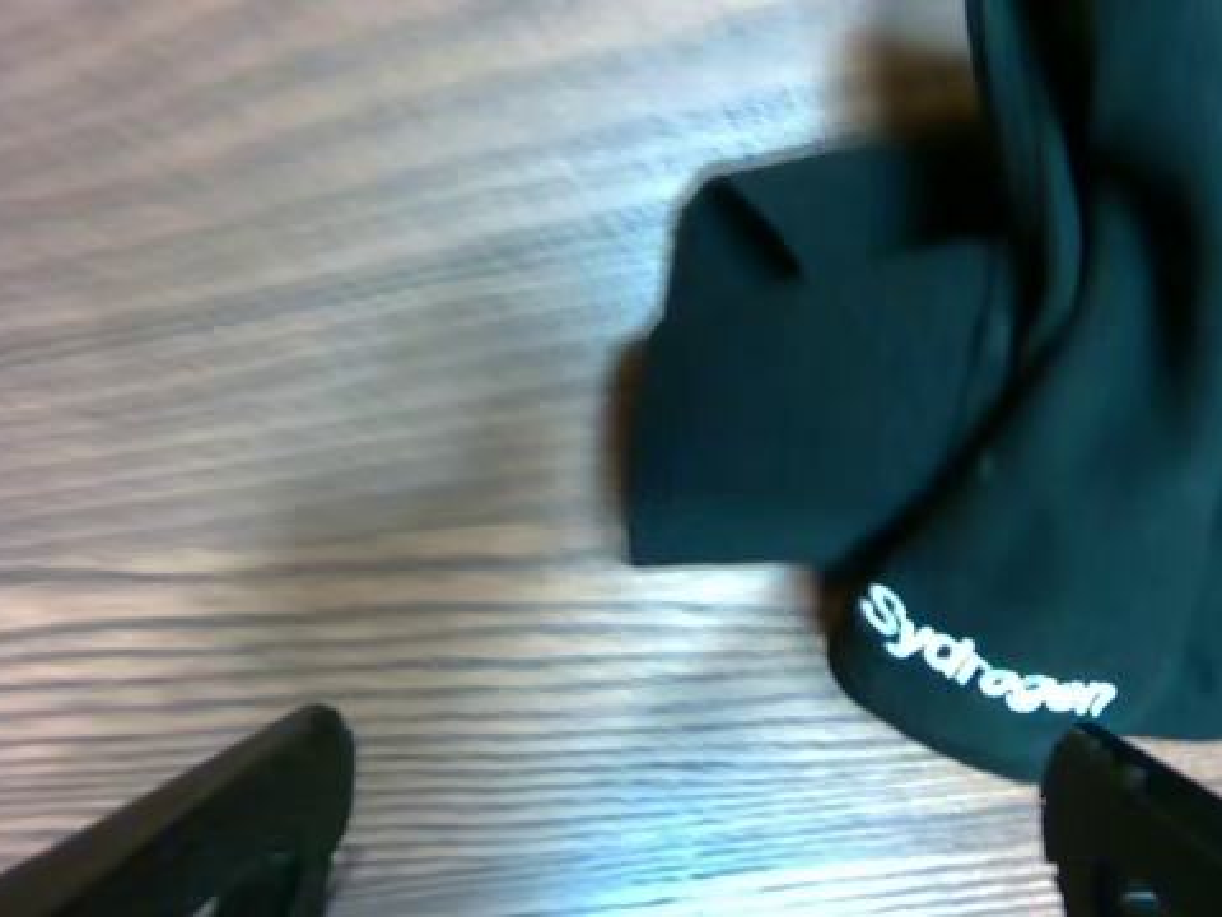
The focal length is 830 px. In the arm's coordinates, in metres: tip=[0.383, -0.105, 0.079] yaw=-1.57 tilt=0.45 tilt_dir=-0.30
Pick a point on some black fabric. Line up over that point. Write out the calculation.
Black fabric: pixel (1078, 383)
Going straight down, the gripper lands at: (646, 605)
Error right in the picture ≈ 0.062 m
Error up in the picture ≈ 0.045 m
Picture right, in the arm's axes = (cos(yaw), sin(yaw)) = (cos(-1.57), sin(-1.57)) = (0.001, -1.000)
Picture up, in the arm's axes = (-sin(yaw), cos(yaw)) = (1.000, 0.001)
Move = error right × picture right + error up × picture up = 0.062 × (0.001, -1.000) + 0.045 × (1.000, 0.001) = (0.045, -0.062) m
Goal = tip + move = (0.383, -0.105) + (0.045, -0.062) = (0.428, -0.167) m
Length of the move = √(0.045² + (-0.062)²) = 0.077 m
Lined up before the move (within 0.02 m)? 0.077 ≥ 0.02, so no
